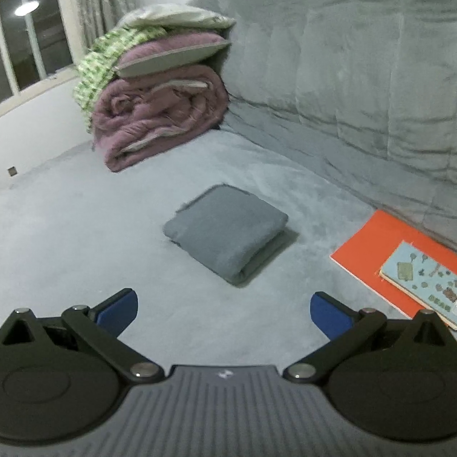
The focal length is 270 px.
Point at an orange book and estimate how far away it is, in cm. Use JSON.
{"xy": [369, 245], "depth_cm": 37.1}
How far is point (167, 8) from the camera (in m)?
0.64
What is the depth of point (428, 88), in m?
0.32
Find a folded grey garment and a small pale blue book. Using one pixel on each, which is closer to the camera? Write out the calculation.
Folded grey garment: at (226, 231), depth ≈ 41.7 cm
Small pale blue book: at (428, 285), depth ≈ 28.8 cm
Depths: 28.8 < 41.7
Closer: small pale blue book
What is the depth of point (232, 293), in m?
0.37
